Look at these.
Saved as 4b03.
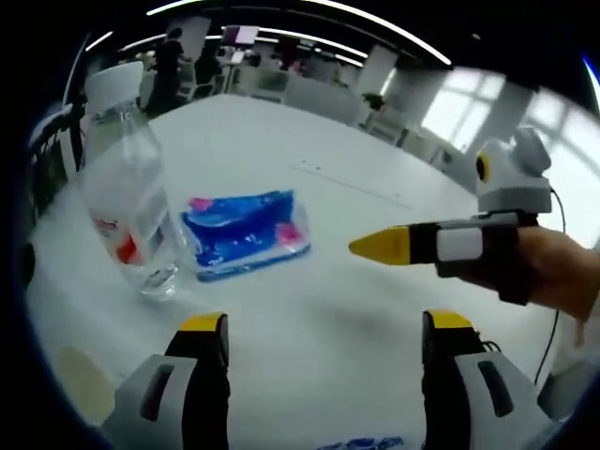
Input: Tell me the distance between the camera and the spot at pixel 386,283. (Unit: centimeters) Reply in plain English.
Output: That's 24.0 cm.
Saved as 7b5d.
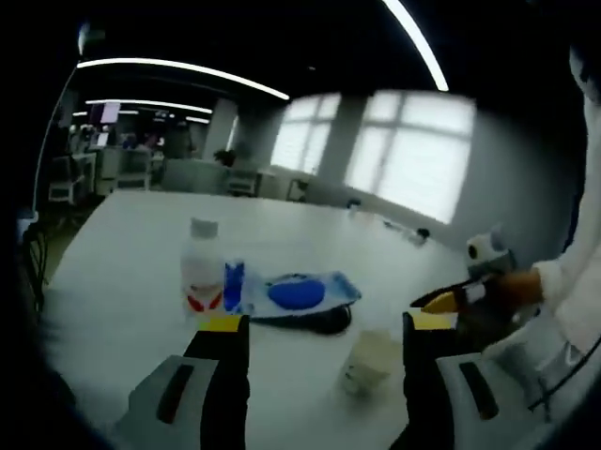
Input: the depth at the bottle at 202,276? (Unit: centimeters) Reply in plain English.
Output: Approximately 18.5 cm.
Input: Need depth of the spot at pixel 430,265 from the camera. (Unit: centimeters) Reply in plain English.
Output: Somewhere near 88.6 cm.
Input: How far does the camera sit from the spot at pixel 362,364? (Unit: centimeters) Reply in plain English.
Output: It's about 18.3 cm away.
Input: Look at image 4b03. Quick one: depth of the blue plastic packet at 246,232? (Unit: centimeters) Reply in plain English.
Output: I'd say 20.2 cm.
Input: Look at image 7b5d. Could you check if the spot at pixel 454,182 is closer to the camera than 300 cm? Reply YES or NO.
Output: YES
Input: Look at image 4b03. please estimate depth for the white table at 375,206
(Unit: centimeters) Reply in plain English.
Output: 36.7 cm from the camera.
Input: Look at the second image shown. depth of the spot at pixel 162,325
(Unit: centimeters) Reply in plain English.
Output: 20.0 cm.
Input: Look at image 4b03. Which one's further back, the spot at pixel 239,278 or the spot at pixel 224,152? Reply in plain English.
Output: It's the spot at pixel 224,152.
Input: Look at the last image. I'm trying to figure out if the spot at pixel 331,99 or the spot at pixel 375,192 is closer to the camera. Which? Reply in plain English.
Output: The spot at pixel 375,192.
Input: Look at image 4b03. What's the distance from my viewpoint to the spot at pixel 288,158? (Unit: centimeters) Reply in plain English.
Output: Estimated at 38.5 cm.
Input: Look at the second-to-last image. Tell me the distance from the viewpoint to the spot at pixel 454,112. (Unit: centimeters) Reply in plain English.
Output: It's about 250.0 cm away.
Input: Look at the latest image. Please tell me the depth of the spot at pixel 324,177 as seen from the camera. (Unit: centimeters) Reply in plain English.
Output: It's about 337.1 cm away.
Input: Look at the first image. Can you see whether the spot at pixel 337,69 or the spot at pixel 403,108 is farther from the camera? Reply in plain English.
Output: Farther: the spot at pixel 403,108
